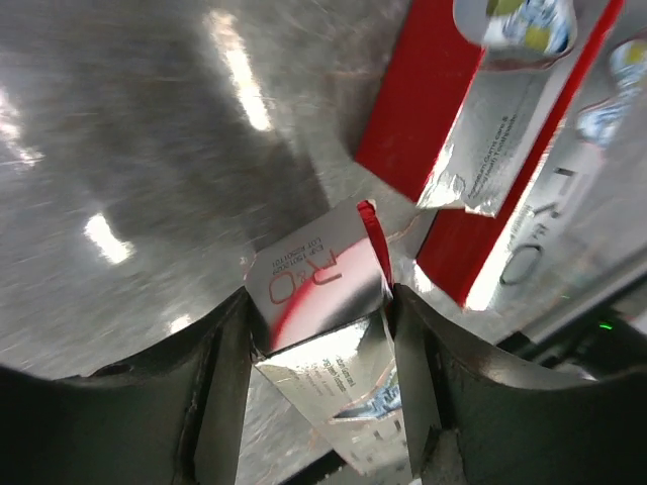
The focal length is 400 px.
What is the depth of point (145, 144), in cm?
12.8
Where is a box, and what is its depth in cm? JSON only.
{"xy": [466, 113], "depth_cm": 12.7}
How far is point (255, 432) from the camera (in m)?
0.242
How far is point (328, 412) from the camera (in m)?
0.151
